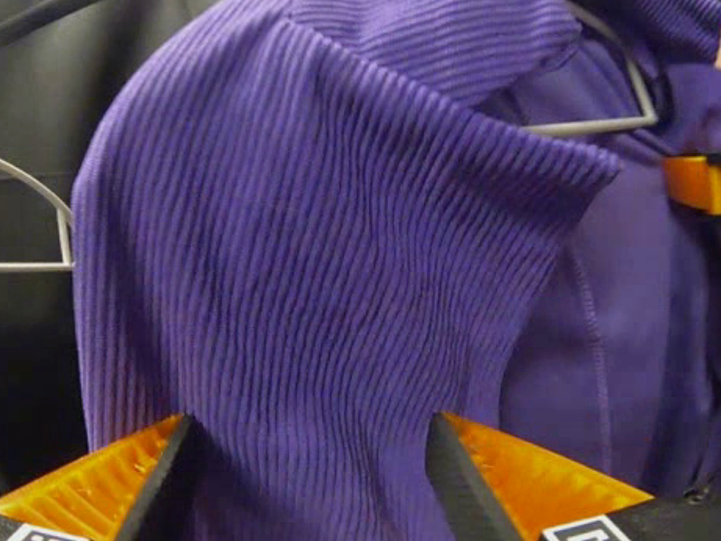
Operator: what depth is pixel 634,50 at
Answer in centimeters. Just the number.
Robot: 21.8
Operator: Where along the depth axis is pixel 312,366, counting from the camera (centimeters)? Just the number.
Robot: 13.6
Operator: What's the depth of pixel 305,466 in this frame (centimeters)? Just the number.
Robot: 13.4
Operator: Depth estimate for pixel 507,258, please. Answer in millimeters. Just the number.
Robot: 143
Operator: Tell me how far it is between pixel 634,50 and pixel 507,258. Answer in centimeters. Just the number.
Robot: 18.2
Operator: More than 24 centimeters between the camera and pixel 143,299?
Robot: Nope
